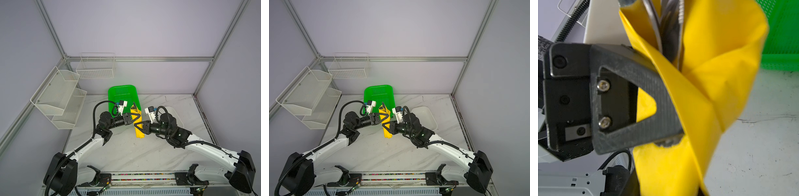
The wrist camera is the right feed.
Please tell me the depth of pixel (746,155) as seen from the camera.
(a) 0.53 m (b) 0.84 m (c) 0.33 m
c

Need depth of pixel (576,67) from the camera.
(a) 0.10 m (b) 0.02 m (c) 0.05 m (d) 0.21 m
a

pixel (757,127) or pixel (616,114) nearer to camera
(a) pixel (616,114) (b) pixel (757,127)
a

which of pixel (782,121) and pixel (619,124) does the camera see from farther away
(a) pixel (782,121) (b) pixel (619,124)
a

